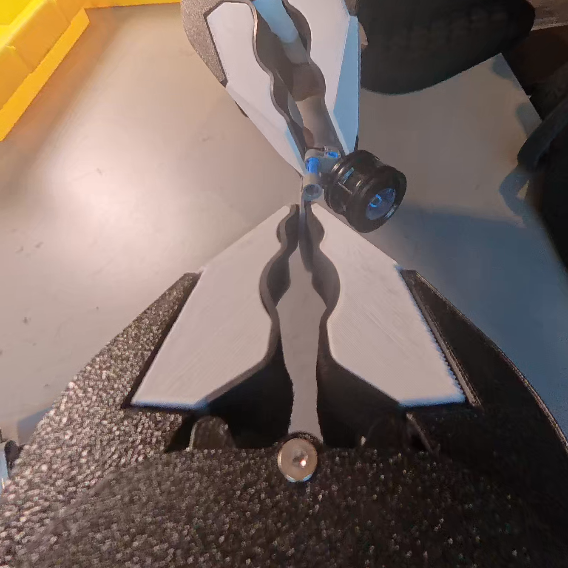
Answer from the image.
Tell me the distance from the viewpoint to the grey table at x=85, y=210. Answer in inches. 9.9 in
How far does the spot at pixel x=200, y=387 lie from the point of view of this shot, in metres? 0.071 m
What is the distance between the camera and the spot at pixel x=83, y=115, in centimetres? 29.6 cm
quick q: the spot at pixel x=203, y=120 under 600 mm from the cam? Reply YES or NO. YES
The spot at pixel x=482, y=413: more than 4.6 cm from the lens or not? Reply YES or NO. YES
